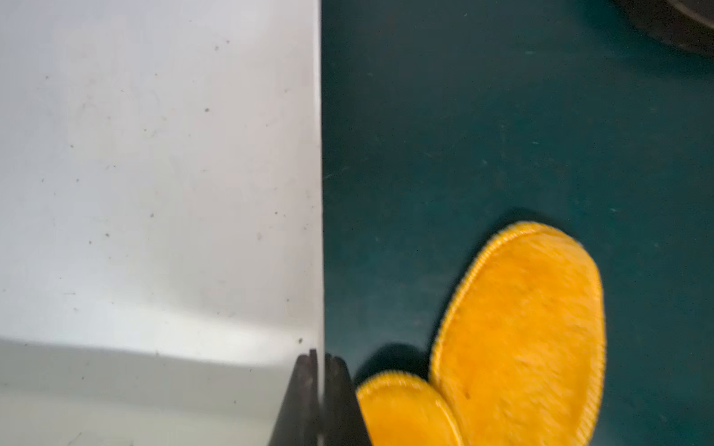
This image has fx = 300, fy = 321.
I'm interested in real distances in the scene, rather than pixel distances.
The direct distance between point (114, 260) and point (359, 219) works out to 0.13 m.
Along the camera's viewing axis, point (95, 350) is 0.15 m out.
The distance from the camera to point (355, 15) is 0.16 m.
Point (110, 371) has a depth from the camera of 0.15 m.
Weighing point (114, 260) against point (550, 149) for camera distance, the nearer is point (114, 260).
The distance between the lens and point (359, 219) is 0.17 m.
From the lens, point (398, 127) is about 0.16 m away.
